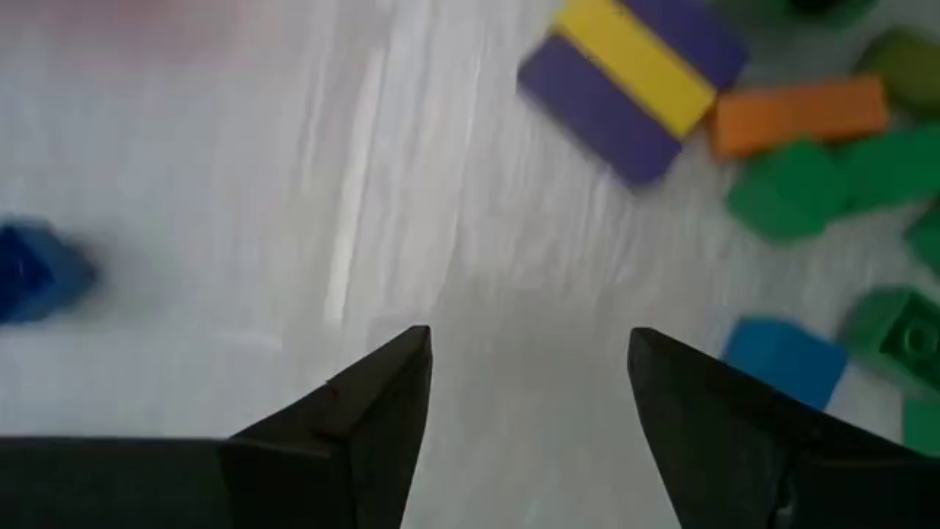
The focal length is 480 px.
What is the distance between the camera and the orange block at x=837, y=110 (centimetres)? Maybe 20.3 cm.
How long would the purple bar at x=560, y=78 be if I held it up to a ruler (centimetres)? Probably 7.5 cm.
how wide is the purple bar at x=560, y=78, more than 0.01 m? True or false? True.
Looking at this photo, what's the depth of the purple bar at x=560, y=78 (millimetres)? 203 mm, roughly.
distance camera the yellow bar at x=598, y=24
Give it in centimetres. 20.4 cm from the camera.
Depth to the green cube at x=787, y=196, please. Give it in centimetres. It's 18.6 cm away.
